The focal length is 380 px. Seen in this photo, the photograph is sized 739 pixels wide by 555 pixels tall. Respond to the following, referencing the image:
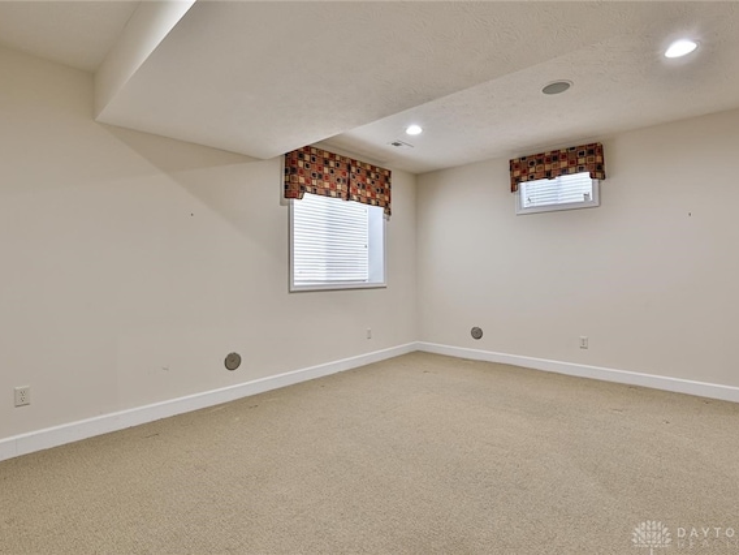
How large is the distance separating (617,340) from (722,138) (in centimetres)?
193

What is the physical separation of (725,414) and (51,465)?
179 inches

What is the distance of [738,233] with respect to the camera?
3227 mm

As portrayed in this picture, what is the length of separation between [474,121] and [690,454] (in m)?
2.81

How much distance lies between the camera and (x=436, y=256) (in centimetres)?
509

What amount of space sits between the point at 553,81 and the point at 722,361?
2.76 metres

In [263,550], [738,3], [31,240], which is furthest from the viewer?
[31,240]

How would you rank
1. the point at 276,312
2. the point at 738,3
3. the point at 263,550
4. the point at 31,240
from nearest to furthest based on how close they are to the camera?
the point at 263,550, the point at 738,3, the point at 31,240, the point at 276,312

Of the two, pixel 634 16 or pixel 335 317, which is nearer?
pixel 634 16

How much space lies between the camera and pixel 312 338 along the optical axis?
3.92 meters

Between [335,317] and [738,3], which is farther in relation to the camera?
[335,317]

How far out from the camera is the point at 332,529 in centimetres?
162

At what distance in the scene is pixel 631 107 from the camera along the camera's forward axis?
314 centimetres

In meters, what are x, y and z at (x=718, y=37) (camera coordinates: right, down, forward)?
(1.93, -1.33, 2.16)

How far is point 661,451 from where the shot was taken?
2.33m

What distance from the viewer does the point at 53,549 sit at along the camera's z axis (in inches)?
57.9

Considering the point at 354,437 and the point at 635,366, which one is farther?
the point at 635,366

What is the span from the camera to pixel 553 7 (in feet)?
4.92

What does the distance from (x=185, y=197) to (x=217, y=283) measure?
2.40 feet

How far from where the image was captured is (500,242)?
455 centimetres

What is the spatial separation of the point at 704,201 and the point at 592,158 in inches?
38.4

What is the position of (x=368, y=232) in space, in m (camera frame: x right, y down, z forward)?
(-0.02, -0.57, 4.80)

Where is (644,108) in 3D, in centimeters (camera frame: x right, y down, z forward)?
(224, -138, 317)
